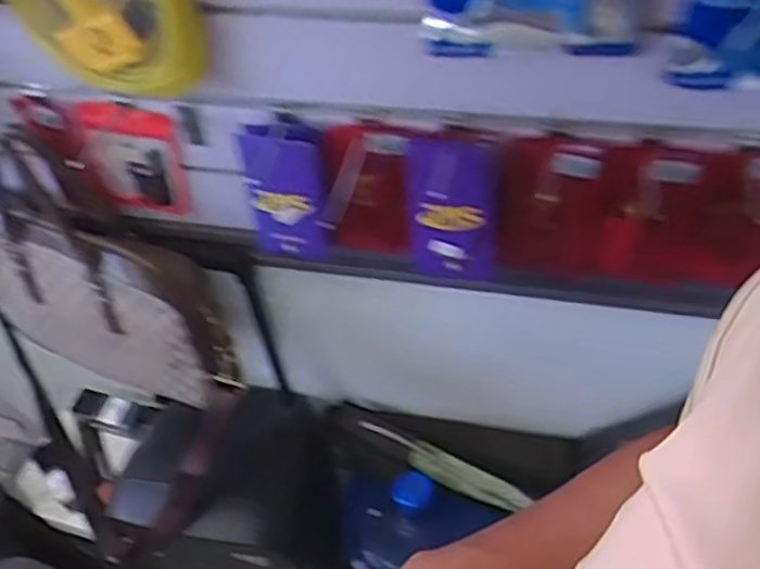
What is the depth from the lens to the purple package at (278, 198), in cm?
78.9
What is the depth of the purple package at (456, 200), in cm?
74.9
